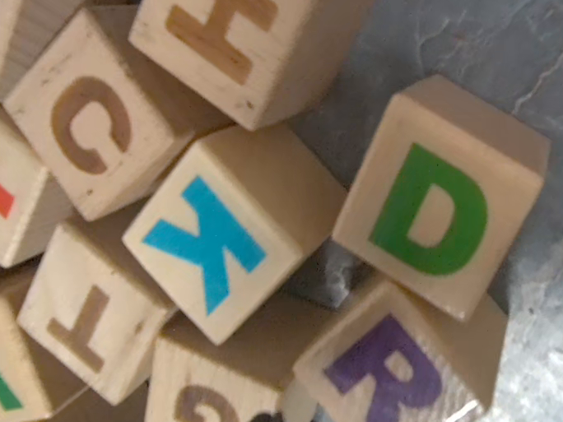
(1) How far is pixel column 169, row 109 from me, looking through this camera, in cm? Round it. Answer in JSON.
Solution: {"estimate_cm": 12}
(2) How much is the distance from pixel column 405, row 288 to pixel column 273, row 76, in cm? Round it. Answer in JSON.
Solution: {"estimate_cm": 4}
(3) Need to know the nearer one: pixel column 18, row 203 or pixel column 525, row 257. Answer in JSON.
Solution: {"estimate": "pixel column 525, row 257"}
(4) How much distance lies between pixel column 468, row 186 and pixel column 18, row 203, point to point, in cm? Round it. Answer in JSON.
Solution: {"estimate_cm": 10}
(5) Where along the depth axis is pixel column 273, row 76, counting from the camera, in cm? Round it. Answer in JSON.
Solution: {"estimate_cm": 10}
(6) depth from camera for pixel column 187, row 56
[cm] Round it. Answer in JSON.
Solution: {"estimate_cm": 11}
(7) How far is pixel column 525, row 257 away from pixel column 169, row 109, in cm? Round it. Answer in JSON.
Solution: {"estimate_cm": 8}
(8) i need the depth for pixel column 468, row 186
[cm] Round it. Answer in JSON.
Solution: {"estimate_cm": 9}
